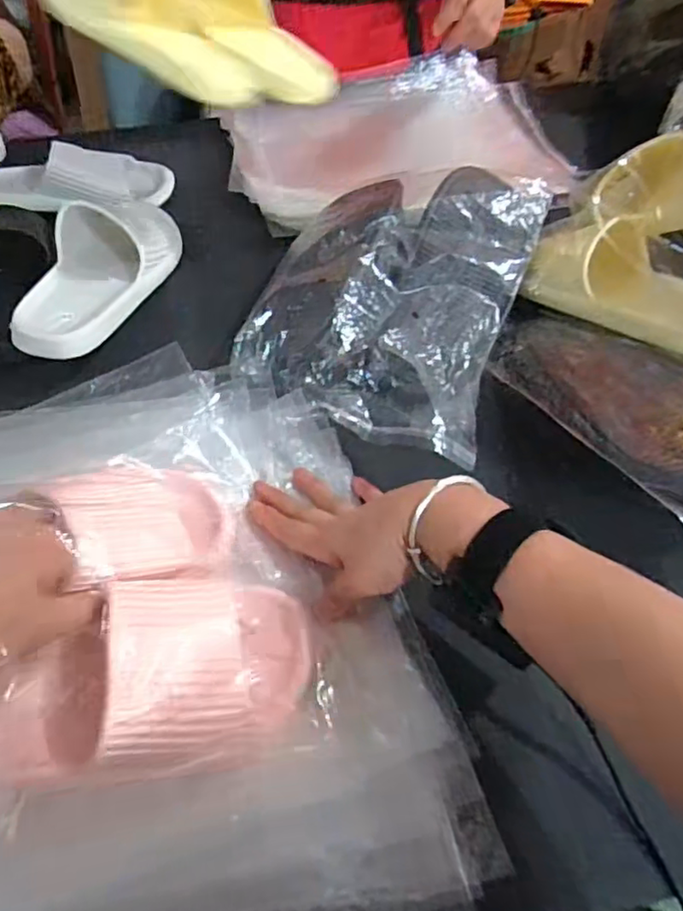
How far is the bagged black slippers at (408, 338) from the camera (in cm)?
56.8
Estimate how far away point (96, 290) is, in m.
0.61
